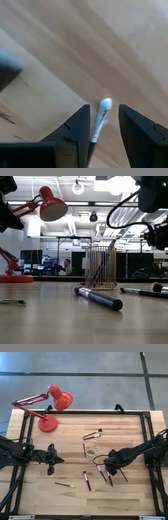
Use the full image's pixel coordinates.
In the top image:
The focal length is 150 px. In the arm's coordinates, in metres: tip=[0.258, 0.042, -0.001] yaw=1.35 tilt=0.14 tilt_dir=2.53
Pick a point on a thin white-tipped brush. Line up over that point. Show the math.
Thin white-tipped brush: pixel (104, 105)
Spot straight below the gripper: (103, 102)
Gap right in the image ~ 0.000 m
Gap up in the image ~ -0.002 m
Image right, in the arm's axes = (cos(yaw), sin(yaw)) = (cos(1.35), sin(1.35)) = (0.219, 0.976)
Image up, in the arm's axes = (-sin(yaw), cos(yaw)) = (-0.976, 0.219)
Move = gap right * image right + gap up * image up = 0.000 * (0.219, 0.976) + (-0.002) * (-0.976, 0.219) = (0.002, 0.000) m
New position = tip + move = (0.258, 0.042) + (0.002, 0.000) = (0.260, 0.042) m
Distance to move = sqrt(0.002**2 + 0.000**2) = 0.002 m
Lined up before moving (within 0.02 m)? 0.002 < 0.02, so yes
